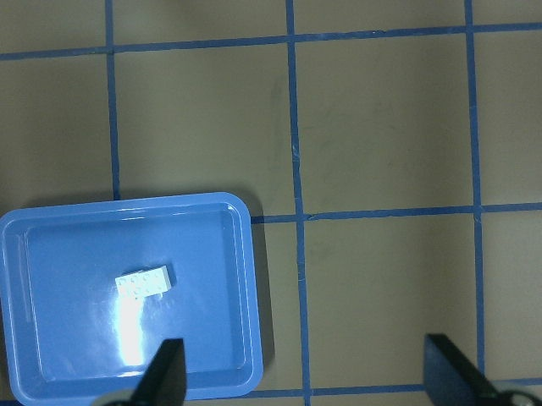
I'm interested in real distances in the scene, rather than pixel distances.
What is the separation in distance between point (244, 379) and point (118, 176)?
31.8cm

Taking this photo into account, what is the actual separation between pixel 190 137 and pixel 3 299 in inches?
12.71

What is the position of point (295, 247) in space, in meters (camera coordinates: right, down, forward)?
(0.031, 0.060, 0.533)

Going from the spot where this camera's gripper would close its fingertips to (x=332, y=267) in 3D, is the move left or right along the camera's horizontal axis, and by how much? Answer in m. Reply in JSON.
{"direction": "right", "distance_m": 0.069}

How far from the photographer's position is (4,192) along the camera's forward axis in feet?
1.764

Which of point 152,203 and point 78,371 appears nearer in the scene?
point 152,203

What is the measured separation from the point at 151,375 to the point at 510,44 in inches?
23.50

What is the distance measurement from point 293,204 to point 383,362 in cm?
24.8

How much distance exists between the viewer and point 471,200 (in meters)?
0.528

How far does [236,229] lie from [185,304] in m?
0.127

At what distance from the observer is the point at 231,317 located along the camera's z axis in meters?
0.536

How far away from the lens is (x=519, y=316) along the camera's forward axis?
1.748 feet

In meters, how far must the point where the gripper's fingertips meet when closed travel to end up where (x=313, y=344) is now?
0.403

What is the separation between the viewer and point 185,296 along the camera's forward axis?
53.7 cm

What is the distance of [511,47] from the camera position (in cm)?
52.1

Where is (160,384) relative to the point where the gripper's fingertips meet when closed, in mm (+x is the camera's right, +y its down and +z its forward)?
(-45, -5, -45)

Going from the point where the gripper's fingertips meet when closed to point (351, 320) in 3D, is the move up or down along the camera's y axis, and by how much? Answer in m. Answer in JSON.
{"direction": "down", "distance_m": 0.103}

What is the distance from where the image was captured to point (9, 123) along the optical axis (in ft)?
1.754

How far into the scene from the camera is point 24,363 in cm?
52.2

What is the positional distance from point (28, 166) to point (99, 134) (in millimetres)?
108

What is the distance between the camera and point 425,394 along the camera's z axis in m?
0.537

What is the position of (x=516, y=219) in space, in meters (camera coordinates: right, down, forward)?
(0.327, 0.022, 0.528)

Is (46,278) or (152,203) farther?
(46,278)

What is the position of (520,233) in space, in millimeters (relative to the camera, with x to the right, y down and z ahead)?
(334, 40, 529)
